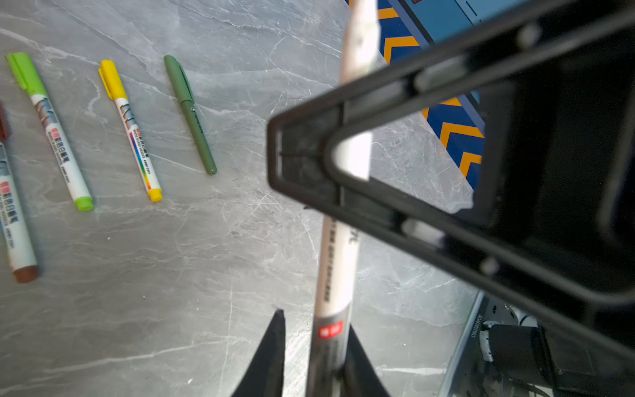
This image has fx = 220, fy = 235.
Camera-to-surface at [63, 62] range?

20.5 centimetres.

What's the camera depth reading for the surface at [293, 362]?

20.4 centimetres.

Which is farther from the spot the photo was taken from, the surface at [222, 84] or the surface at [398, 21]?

The surface at [398, 21].

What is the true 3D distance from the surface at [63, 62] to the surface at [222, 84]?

14.1 centimetres.

